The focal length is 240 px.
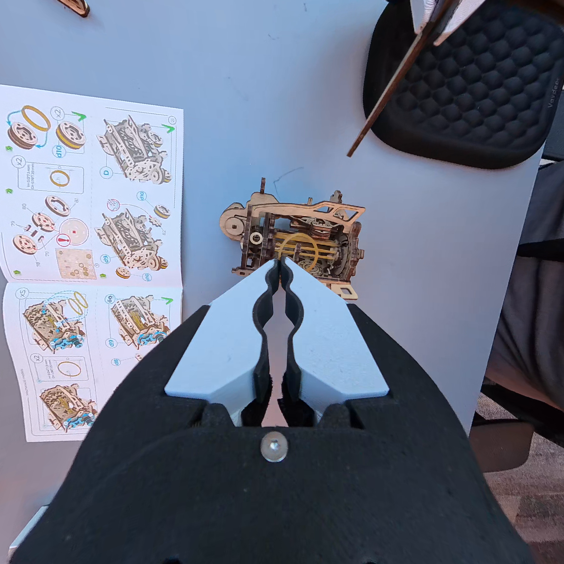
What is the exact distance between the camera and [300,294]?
0.10 m

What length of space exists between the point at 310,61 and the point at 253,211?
0.16m

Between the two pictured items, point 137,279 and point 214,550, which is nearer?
point 214,550

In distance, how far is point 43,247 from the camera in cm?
19.5

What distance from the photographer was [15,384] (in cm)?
21.3

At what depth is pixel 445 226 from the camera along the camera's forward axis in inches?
9.52

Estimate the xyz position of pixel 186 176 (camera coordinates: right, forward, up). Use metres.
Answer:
(-0.083, 0.206, 0.091)

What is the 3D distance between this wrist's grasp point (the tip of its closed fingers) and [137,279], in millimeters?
141

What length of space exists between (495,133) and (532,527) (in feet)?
7.60

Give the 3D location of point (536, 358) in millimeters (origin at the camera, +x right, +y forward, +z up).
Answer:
(297, 276, -89)

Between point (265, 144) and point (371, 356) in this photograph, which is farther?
point (265, 144)

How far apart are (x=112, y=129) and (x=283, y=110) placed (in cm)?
14.2

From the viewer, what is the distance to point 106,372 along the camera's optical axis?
22.0 cm

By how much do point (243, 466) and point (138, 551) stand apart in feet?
0.06

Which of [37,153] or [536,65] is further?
[536,65]

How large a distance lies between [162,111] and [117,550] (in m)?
0.25

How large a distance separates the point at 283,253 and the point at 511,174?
260 mm

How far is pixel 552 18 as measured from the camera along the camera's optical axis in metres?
0.22

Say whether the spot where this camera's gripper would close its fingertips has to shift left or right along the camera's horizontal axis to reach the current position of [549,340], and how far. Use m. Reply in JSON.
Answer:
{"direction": "right", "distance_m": 0.291}

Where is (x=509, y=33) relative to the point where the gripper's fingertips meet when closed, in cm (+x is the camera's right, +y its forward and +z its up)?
(19.5, 4.9, 19.7)

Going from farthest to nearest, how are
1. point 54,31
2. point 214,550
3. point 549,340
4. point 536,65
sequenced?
point 549,340, point 536,65, point 54,31, point 214,550

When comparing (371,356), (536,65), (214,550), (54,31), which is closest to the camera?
(214,550)

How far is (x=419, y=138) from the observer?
208 millimetres

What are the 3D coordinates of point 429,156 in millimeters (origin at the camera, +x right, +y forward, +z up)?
(141, 225, 120)

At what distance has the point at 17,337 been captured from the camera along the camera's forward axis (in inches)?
7.97

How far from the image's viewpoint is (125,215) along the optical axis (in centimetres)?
20.0

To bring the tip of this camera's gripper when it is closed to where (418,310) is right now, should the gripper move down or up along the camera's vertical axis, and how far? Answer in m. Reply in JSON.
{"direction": "down", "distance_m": 0.045}
